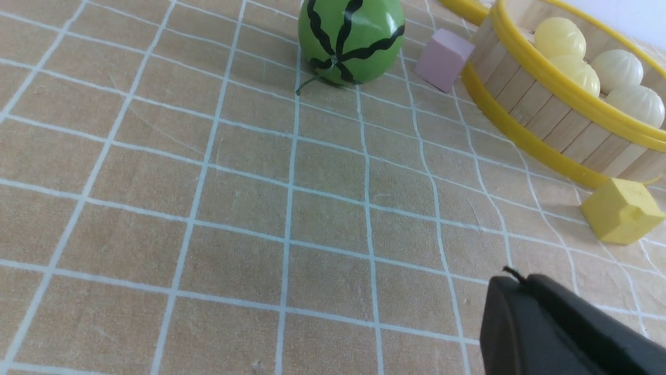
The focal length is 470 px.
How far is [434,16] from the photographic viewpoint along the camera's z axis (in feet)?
1.852

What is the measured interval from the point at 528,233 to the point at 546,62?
0.137 m

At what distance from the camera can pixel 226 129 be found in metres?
0.295

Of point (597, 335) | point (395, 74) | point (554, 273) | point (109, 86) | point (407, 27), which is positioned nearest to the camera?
point (597, 335)

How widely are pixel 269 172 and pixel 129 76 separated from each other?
0.348 feet

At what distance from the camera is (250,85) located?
0.335m

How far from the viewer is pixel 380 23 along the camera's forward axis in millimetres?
328

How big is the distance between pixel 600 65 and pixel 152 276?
1.621ft

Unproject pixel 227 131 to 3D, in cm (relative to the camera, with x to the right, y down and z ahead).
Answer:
(-6.8, -3.9, 29.4)

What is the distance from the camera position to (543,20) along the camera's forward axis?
520mm

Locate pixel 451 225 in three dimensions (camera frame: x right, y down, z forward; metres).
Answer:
(0.078, 0.022, 0.320)

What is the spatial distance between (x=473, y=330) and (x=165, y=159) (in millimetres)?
197

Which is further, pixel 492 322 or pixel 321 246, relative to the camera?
pixel 321 246

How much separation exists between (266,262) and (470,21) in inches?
17.31

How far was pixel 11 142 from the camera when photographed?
0.229m

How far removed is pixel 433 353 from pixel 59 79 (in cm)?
25.5

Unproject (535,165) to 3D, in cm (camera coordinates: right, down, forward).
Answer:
(17.7, -2.5, 42.0)

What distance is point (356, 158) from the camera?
1.075 feet

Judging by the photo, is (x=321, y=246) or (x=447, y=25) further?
(x=447, y=25)

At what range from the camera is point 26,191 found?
0.215m

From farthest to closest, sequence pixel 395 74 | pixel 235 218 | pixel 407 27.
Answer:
pixel 407 27 > pixel 395 74 > pixel 235 218

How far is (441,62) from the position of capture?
16.66 inches

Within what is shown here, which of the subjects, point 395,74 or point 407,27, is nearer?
point 395,74
